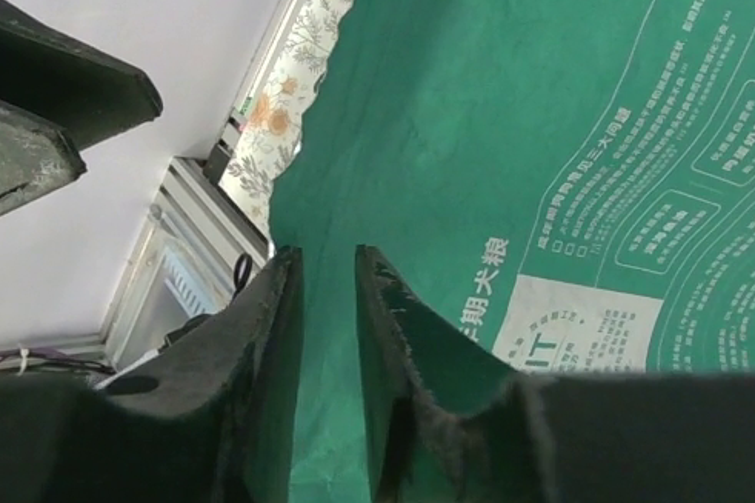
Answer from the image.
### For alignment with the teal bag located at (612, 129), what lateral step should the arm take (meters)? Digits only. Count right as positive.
0.080

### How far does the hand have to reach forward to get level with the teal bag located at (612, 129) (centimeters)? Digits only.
4.8

